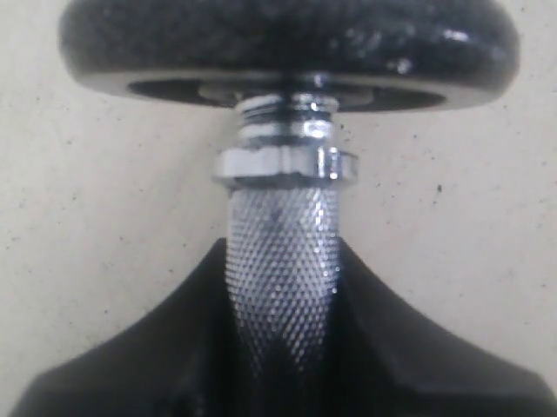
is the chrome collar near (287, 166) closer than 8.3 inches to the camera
Yes

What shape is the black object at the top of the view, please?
It looks like a rounded disc.

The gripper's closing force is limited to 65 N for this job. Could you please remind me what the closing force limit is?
65 N

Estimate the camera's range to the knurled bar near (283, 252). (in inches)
3.5 inches

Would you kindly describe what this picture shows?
A shiny metal bar with a textured grip and a collar leads up to a rounded black weight, over a pale speckled surface, with dark blurry gripper fingers at the bottom.

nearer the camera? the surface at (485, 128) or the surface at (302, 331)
The surface at (302, 331)

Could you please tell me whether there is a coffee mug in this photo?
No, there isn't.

